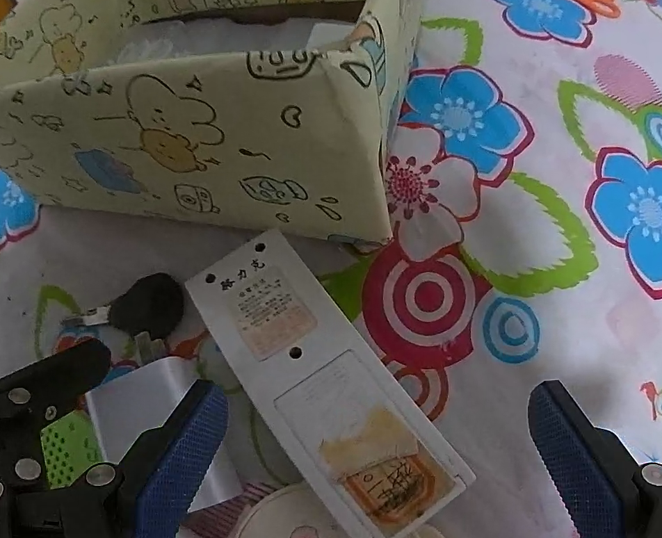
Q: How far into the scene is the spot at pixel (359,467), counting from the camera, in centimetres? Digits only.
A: 12.2
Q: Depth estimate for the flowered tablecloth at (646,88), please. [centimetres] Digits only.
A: 20.1
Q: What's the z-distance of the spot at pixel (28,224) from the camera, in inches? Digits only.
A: 8.2
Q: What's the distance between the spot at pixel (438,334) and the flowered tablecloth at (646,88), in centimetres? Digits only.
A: 21.6
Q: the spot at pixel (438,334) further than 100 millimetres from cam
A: yes
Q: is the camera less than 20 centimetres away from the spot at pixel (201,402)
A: yes
